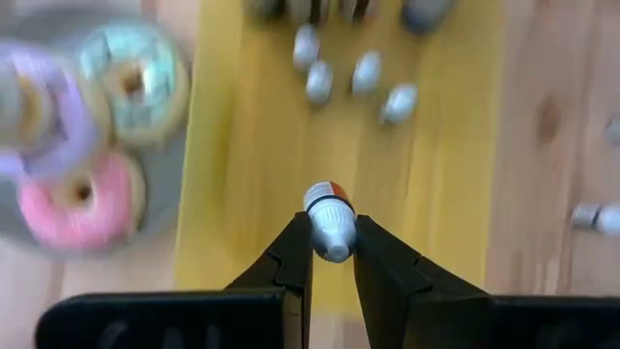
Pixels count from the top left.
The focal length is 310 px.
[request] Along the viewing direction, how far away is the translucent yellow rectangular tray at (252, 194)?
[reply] That's 25.1 centimeters.
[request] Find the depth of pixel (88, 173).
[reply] It's about 21.4 centimeters away.
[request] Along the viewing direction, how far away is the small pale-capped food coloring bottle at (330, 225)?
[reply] Estimated at 9.8 centimeters.
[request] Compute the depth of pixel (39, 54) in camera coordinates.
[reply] Somewhere near 19.6 centimeters.
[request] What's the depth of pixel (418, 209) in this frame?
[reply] I'd estimate 25.3 centimeters.
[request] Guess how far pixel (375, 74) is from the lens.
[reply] 21.4 centimeters from the camera.
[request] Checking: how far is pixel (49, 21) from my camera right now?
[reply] I'd estimate 23.6 centimeters.
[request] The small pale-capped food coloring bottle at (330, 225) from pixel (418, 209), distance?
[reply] About 17.4 centimeters, straight-line.
